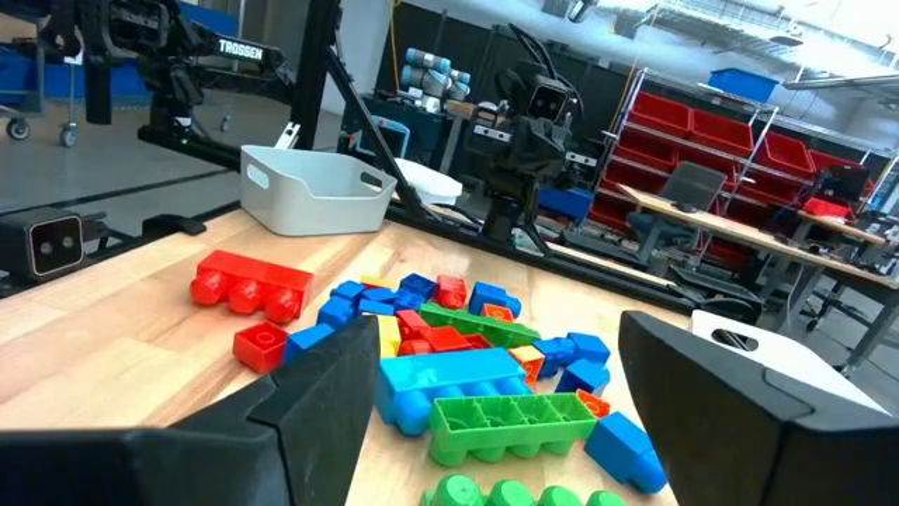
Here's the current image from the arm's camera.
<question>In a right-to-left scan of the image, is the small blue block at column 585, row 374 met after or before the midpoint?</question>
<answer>before</answer>
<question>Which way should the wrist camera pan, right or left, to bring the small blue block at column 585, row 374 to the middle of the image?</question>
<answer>right</answer>
